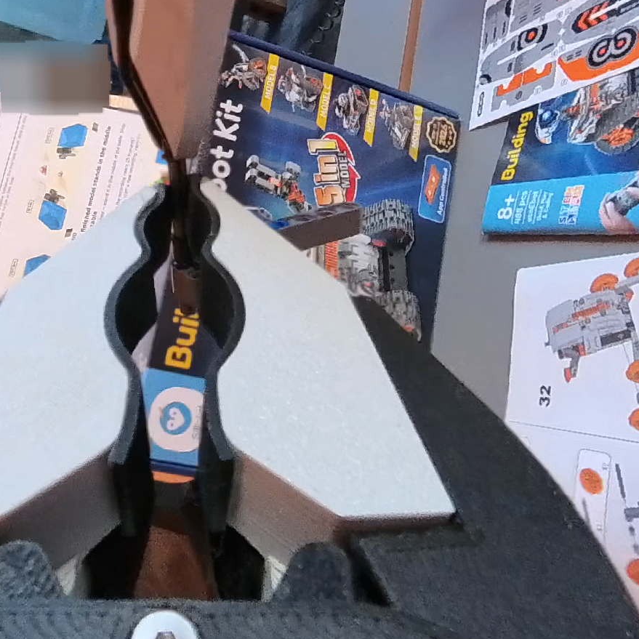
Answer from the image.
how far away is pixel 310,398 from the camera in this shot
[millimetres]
82 mm

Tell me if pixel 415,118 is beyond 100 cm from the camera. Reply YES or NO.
NO

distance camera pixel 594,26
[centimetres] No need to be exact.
42 cm

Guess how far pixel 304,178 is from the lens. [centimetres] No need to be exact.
44 cm

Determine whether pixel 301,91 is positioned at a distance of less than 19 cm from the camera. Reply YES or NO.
NO

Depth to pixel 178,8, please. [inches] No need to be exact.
4 in

